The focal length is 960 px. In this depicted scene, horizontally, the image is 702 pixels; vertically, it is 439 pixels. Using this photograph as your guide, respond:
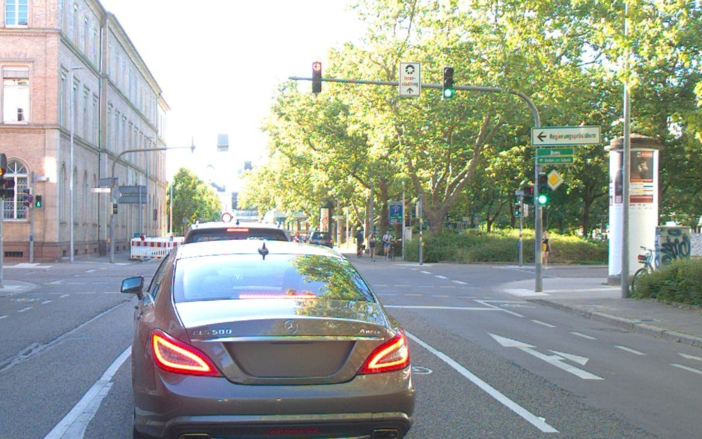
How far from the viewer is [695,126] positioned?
746 inches

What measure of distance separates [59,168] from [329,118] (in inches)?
1032

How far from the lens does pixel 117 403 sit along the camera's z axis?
861 centimetres

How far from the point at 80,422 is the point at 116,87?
177 ft

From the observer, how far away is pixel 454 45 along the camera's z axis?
45.2 meters

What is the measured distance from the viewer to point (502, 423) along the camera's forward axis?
26.2ft

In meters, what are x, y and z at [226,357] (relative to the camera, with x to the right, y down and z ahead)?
(-0.73, 0.77, 5.58)

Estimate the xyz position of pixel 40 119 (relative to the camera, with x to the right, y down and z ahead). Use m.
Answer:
(-14.20, -4.38, 43.17)

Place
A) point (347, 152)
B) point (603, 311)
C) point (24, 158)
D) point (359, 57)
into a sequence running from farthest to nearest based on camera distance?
point (347, 152)
point (359, 57)
point (24, 158)
point (603, 311)

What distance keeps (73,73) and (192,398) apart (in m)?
40.6

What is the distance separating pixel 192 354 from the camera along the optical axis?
5.67 metres

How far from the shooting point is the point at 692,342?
15.6 m

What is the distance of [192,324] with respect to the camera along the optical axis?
18.5 feet

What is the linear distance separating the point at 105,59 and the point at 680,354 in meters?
47.3

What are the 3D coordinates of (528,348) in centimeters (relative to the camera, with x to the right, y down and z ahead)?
(244, 169, 1350)

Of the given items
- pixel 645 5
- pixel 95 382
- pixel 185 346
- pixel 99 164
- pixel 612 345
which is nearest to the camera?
pixel 185 346

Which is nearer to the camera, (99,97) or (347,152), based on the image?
(99,97)

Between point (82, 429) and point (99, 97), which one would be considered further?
point (99, 97)

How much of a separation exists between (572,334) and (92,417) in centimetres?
985

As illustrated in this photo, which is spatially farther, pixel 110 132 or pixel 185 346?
pixel 110 132

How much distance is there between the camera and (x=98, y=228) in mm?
54948

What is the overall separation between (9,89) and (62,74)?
8.37 feet

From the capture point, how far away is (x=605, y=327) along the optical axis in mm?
17829
